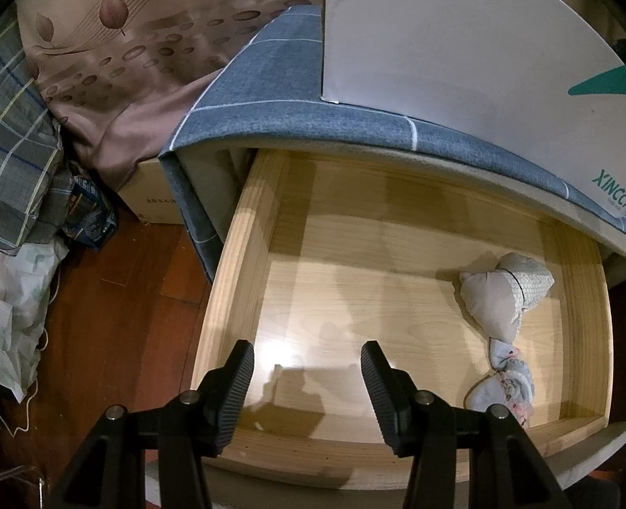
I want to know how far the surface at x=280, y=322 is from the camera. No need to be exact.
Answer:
Around 21 cm.
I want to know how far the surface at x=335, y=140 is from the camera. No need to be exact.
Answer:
Around 12 cm.
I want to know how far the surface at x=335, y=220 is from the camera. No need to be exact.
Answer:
Around 26 cm.
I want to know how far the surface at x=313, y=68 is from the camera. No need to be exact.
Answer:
Around 15 cm.
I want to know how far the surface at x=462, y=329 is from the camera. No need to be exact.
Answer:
Around 21 cm.
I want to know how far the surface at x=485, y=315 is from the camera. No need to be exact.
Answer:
Around 19 cm.
